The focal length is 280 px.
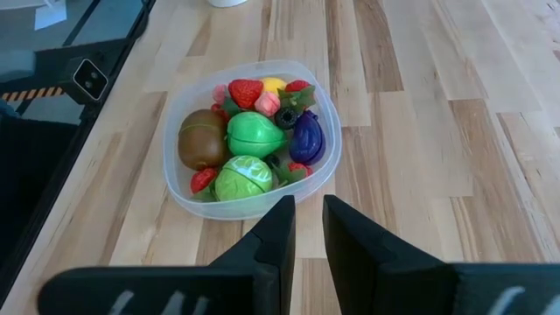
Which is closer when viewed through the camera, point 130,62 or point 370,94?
point 370,94

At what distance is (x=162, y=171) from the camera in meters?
0.324

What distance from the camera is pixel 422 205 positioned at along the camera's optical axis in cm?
26.3

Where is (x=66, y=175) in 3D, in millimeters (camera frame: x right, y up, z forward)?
(-266, -19, 341)

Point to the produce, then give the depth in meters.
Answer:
[249,136], 0.271 meters

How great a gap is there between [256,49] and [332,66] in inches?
4.68

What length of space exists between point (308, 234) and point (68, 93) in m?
0.355

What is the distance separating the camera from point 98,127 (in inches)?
14.73

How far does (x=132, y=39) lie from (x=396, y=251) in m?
0.534

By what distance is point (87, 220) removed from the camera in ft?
0.997

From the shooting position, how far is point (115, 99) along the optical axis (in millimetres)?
398

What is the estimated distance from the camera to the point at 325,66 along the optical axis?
377 mm

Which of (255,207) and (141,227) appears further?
(141,227)

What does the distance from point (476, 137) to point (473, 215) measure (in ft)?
0.288

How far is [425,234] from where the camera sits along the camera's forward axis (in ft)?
0.819

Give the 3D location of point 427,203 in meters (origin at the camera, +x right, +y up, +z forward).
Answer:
(0.131, -0.041, 0.264)

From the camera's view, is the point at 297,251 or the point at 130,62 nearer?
the point at 297,251

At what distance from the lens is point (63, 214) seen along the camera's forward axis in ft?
1.021
